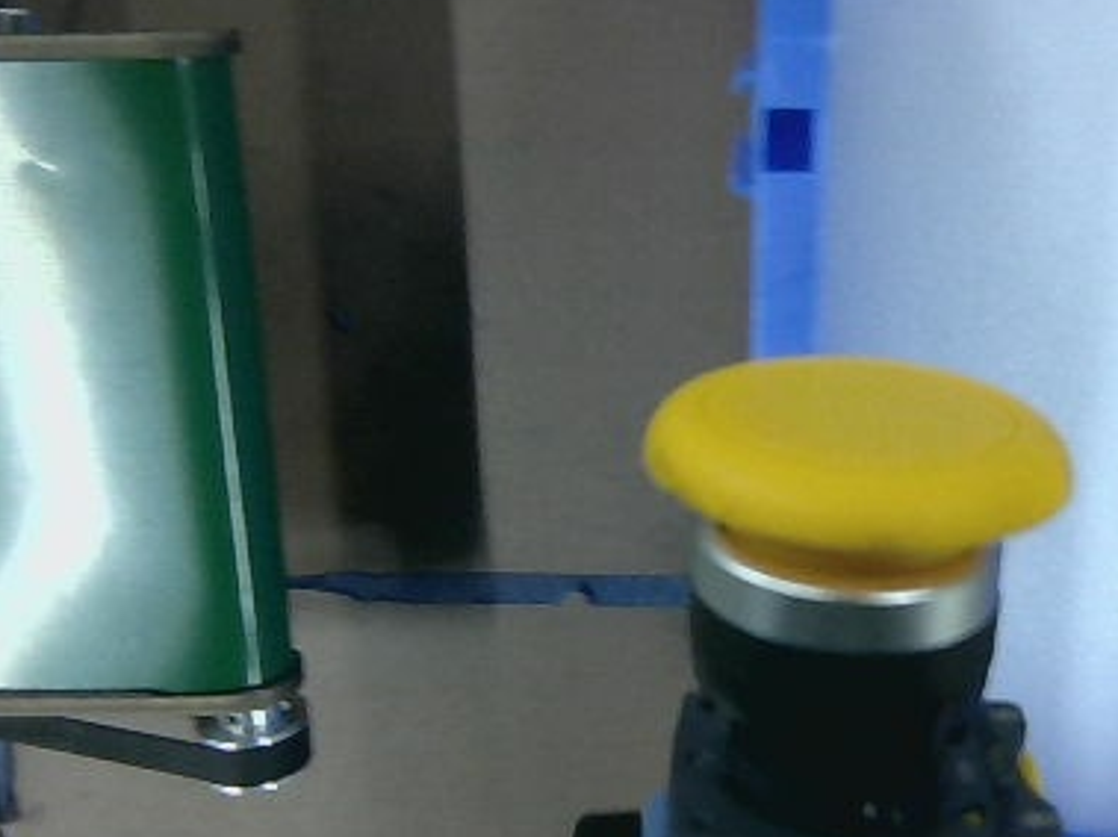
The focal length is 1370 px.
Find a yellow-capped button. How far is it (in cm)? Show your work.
Position in the image: (851, 461)
Opposite edges: (650, 465), (1069, 465)
Size in pixels = 1069 - 650 = 419 px
True size ≈ 4.2 cm
Depth = focal length · true size / size in pixels = 1370 · 4.2 / 419 = 13.7 cm
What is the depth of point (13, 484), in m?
0.32
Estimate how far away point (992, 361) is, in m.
0.34
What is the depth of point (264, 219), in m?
0.37
